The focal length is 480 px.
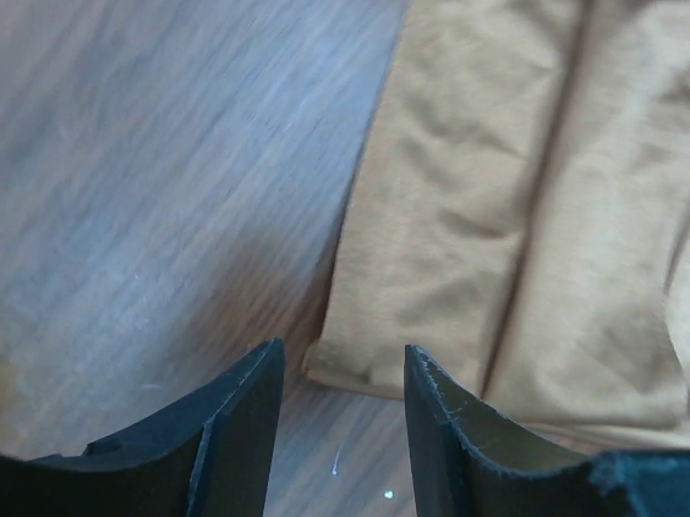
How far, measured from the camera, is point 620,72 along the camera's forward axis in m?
0.194

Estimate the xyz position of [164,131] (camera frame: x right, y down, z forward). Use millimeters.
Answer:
(-62, -43, 167)

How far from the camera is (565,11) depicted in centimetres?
18.8

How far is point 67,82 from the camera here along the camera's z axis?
0.161 meters

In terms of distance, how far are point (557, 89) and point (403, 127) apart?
67mm

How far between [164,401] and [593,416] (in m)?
0.166

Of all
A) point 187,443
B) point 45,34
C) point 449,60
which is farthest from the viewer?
point 449,60

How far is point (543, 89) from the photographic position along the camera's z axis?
0.621ft

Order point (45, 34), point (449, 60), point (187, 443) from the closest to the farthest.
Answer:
point (187, 443) < point (45, 34) < point (449, 60)

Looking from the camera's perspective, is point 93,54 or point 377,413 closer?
point 93,54

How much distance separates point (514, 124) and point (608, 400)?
0.385 ft

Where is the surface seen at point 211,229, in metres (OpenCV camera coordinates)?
(-0.047, -0.010, 0.172)

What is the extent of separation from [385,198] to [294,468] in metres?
0.111

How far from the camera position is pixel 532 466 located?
0.061 meters

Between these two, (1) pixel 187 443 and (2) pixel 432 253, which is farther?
(2) pixel 432 253

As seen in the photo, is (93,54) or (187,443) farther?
(93,54)

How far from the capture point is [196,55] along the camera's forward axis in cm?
16.7

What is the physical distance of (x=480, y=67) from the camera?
7.25 inches

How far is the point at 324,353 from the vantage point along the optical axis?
18.3 cm

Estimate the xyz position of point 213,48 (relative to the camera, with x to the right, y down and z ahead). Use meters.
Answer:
(-0.045, -0.072, 0.168)

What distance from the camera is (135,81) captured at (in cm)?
16.4

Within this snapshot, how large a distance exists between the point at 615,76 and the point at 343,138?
119mm

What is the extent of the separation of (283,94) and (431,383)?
0.384 ft
